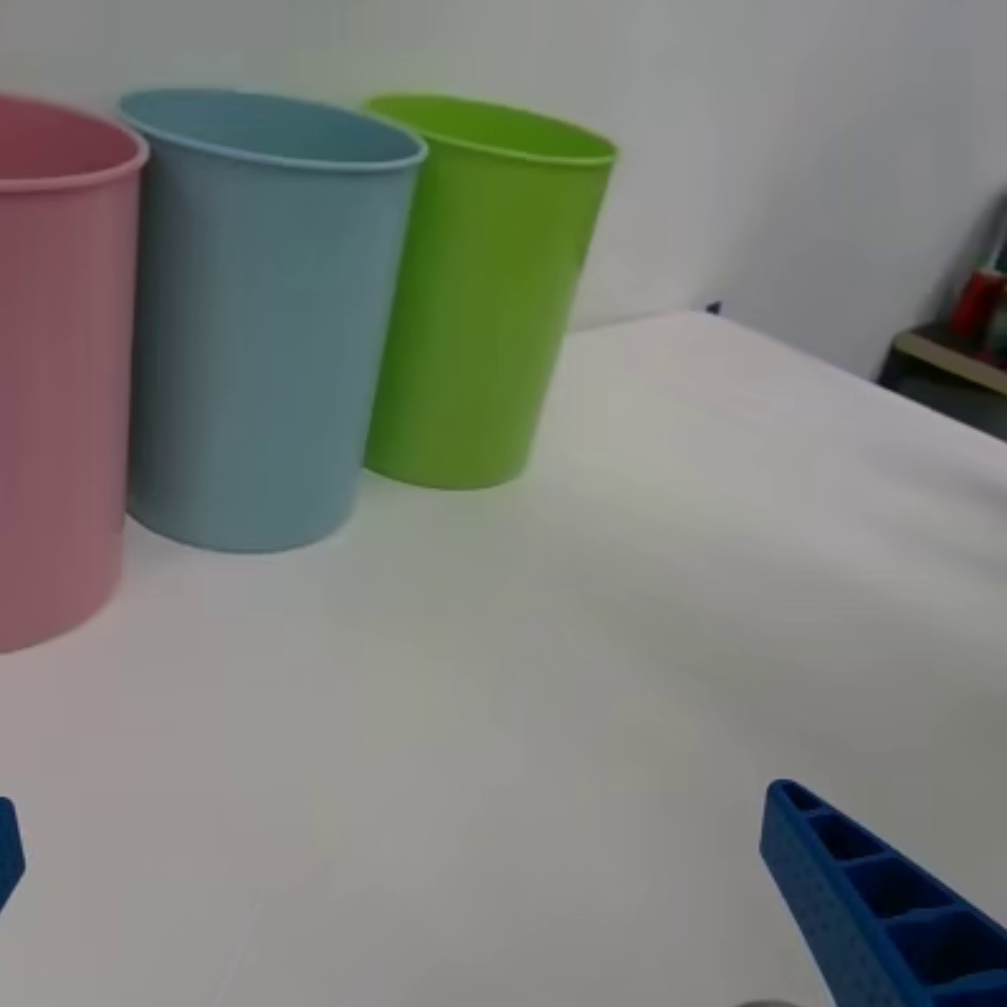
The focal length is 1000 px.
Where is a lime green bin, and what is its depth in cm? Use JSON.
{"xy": [499, 234], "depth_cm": 57.8}
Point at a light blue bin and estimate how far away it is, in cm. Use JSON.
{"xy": [266, 266], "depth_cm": 48.0}
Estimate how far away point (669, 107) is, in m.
0.895
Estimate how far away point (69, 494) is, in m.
0.451
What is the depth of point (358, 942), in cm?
37.3
